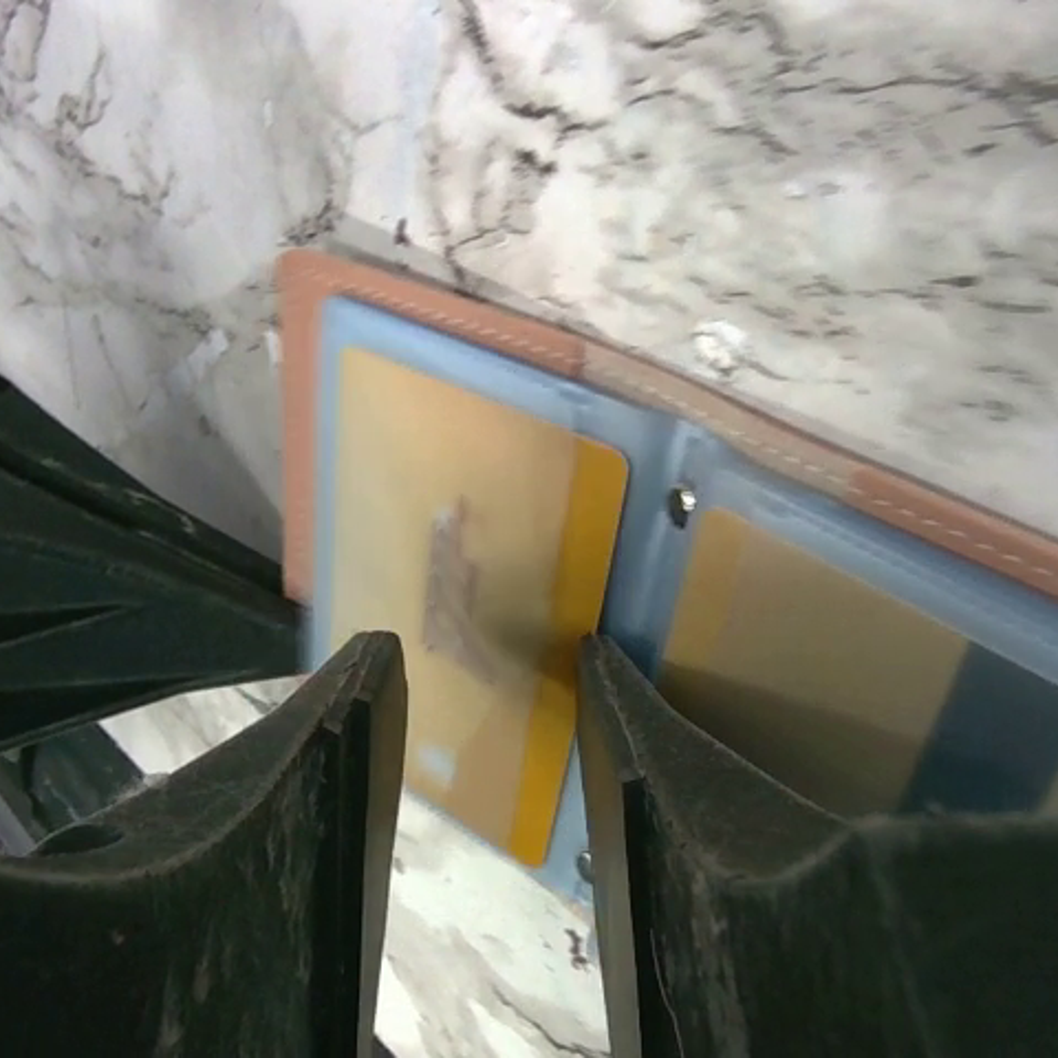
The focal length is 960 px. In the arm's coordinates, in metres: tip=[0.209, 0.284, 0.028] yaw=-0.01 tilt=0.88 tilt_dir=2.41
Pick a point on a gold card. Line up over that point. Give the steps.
Gold card: at (472, 519)
Going straight down, the gripper lands at: (526, 637)
Offset right in the image ~ -0.009 m
Offset up in the image ~ 0.019 m
Image right, in the arm's axes = (cos(yaw), sin(yaw)) = (cos(-0.01), sin(-0.01)) = (1.000, -0.010)
Image up, in the arm's axes = (-sin(yaw), cos(yaw)) = (0.010, 1.000)
Move = offset right * image right + offset up * image up = -0.009 * (1.000, -0.010) + 0.019 * (0.010, 1.000) = (-0.009, 0.019) m
Target = tip + move = (0.209, 0.284) + (-0.009, 0.019) = (0.200, 0.303) m
Distance to move = sqrt((-0.009)**2 + 0.019**2) = 0.021 m
Lined up already (within 0.02 m)? 0.021 >= 0.02, so no
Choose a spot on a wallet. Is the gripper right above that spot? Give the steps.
Wallet: at (545, 494)
Going straight down, the gripper lands at: (526, 637)
Offset right in the image ~ 0.005 m
Offset up in the image ~ 0.025 m
Image right, in the arm's axes = (cos(yaw), sin(yaw)) = (cos(-0.01), sin(-0.01)) = (1.000, -0.010)
Image up, in the arm's axes = (-sin(yaw), cos(yaw)) = (0.010, 1.000)
Move = offset right * image right + offset up * image up = 0.005 * (1.000, -0.010) + 0.025 * (0.010, 1.000) = (0.005, 0.025) m
Target = tip + move = (0.209, 0.284) + (0.005, 0.025) = (0.214, 0.309) m
Distance to move = sqrt(0.005**2 + 0.025**2) = 0.025 m
Lined up (within 0.02 m)? 0.025 >= 0.02, so no
